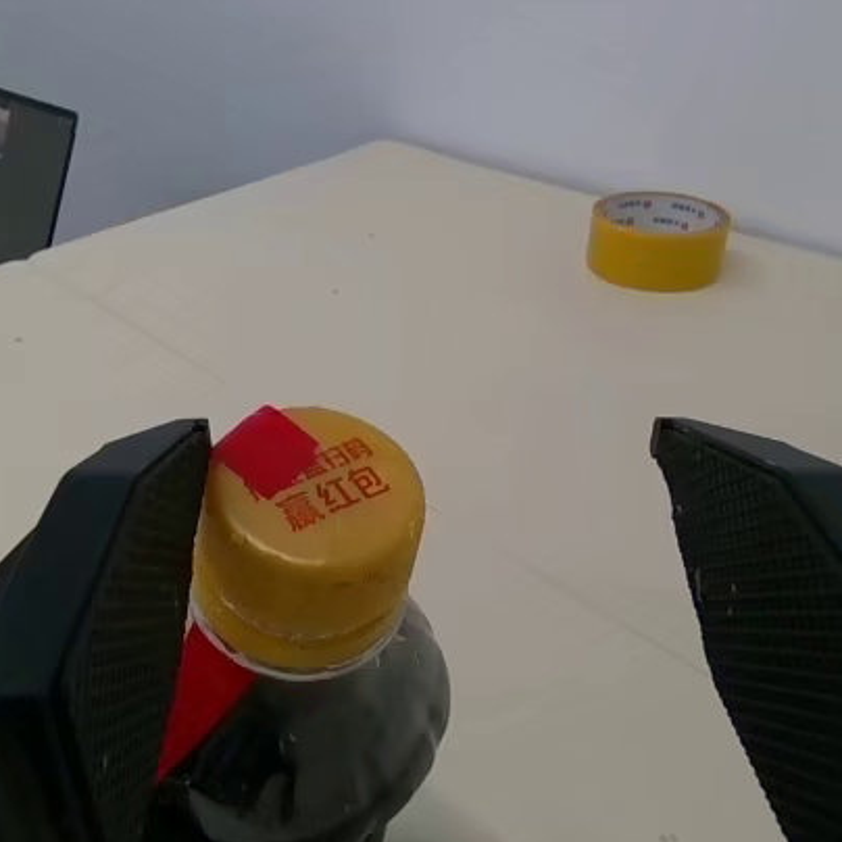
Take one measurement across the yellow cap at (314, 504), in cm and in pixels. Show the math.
True size ~ 3.3 cm
Opposite edges: (275, 668), (337, 413)
Size in pixels = sqrt((337 - 275)**2 + (668 - 413)**2) = 262 px
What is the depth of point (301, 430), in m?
0.108
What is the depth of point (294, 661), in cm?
10.3
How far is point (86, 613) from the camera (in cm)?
6.2
